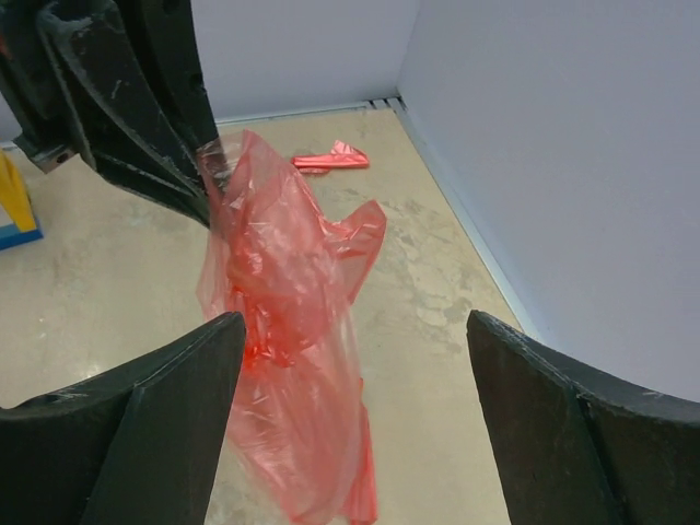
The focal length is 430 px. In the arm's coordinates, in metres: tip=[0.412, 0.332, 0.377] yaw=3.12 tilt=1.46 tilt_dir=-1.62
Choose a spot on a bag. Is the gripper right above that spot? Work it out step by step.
Bag: at (286, 296)
Spot straight below the gripper: (289, 473)
Offset right in the picture: about -0.024 m
Offset up in the picture: about 0.025 m
Picture right, in the arm's axes = (cos(yaw), sin(yaw)) = (cos(3.12), sin(3.12)) = (-1.000, 0.022)
Picture up, in the arm's axes = (-sin(yaw), cos(yaw)) = (-0.022, -1.000)
Move = offset right * picture right + offset up * picture up = -0.024 * (-1.000, 0.022) + 0.025 * (-0.022, -1.000) = (0.023, -0.026) m
New position = tip + move = (0.412, 0.332) + (0.023, -0.026) = (0.435, 0.306) m
Length of the move = sqrt(0.023^2 + (-0.026)^2) = 0.035 m
Lined up (within 0.02 m)? 0.035 >= 0.02, so no
